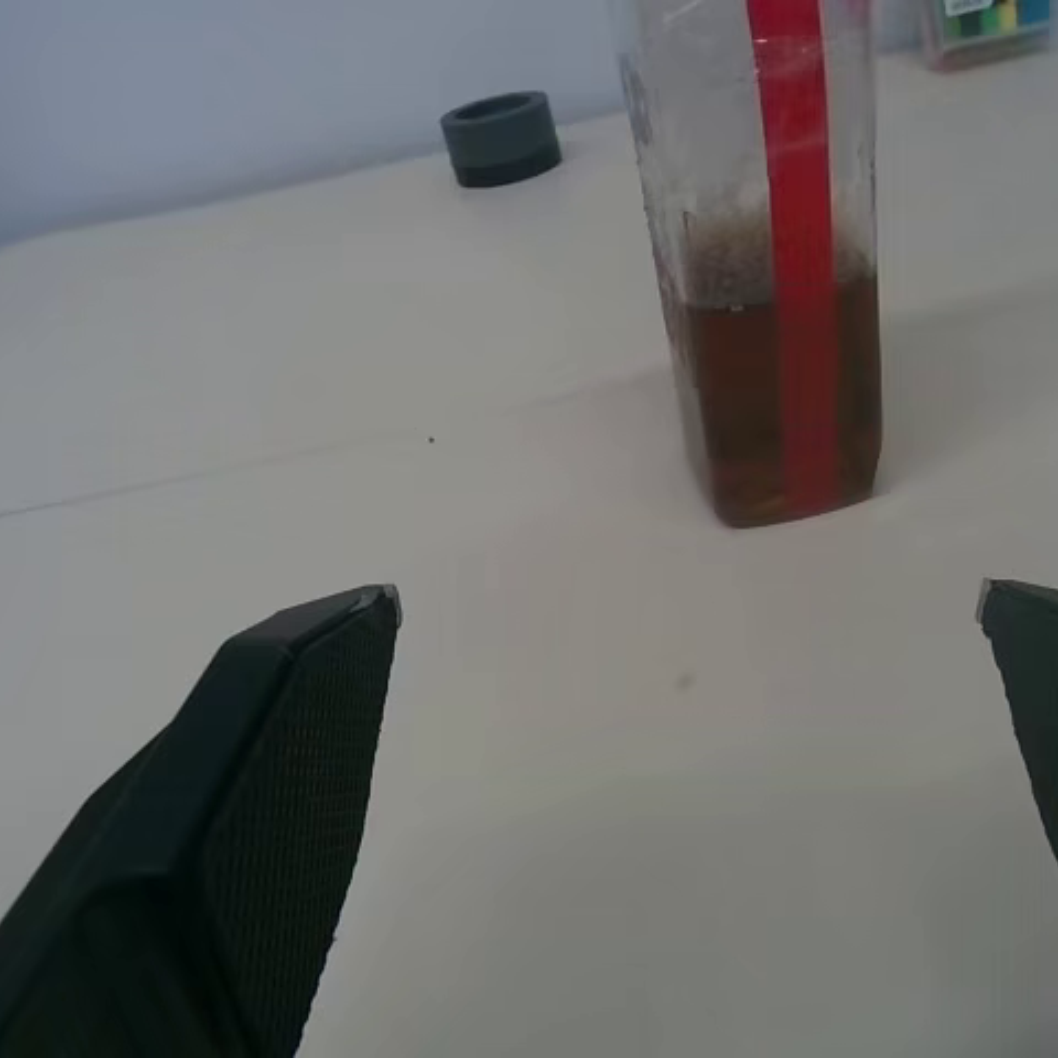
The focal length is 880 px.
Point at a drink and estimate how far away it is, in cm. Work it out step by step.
Pixel: (770, 406)
Edges: (654, 266), (879, 251)
Size in pixels = √((879 − 654)² + (266 − 251)²) = 225 px
Physical size ≈ 4.8 cm
Depth = focal length × physical size ÷ size in pixels = 880 × 4.8 ÷ 225 = 18.8 cm
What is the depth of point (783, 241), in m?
0.179
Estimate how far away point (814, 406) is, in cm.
19.7
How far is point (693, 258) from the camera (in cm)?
18.4
